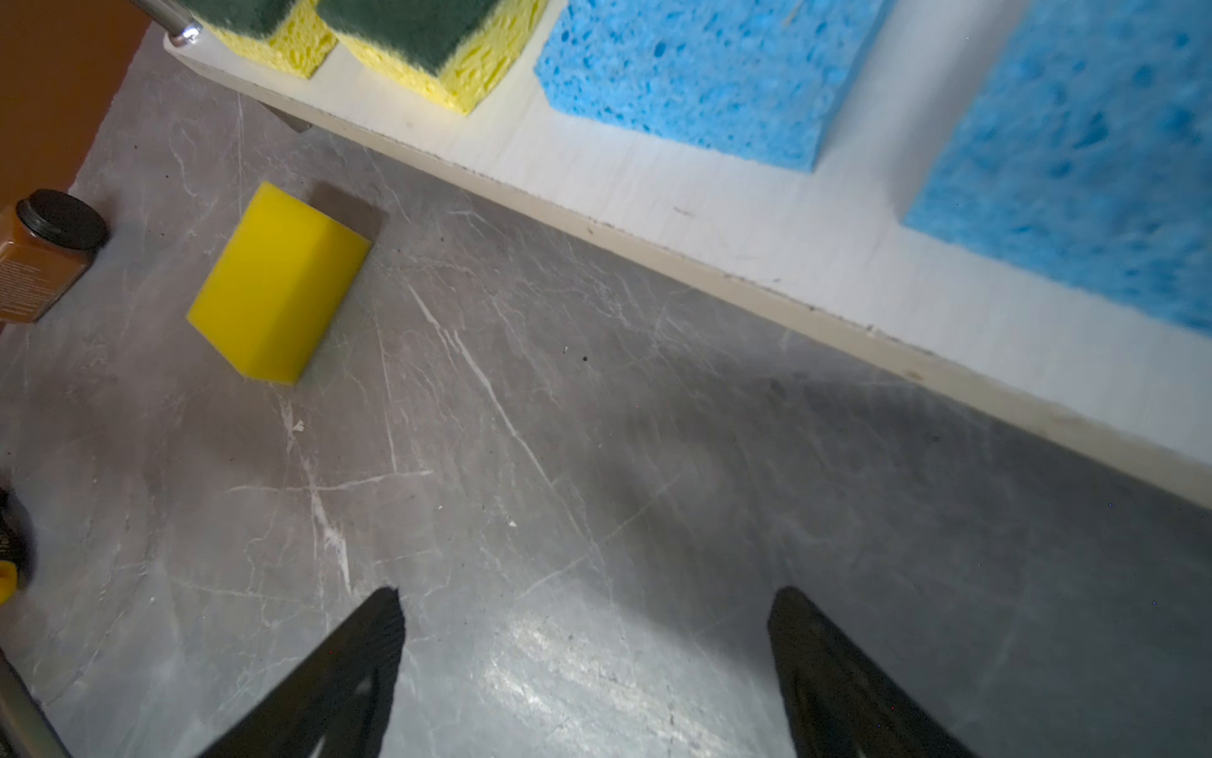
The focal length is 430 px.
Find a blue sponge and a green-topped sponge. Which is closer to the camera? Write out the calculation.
Blue sponge: at (721, 74), depth: about 9.3 cm
Green-topped sponge: at (444, 45), depth: about 11.8 cm
Compare the depths: 9.3 < 11.8
Closer: blue sponge
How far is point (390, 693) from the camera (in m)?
0.088
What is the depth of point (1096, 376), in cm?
7.1
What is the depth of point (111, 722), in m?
0.225
